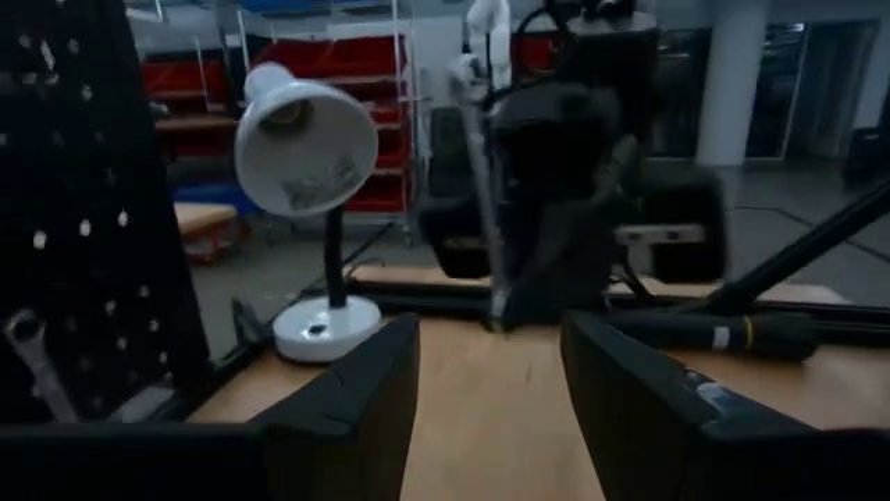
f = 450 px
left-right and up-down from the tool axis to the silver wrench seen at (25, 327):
288 mm left / 89 mm down.
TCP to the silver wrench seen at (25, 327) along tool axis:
160 mm.
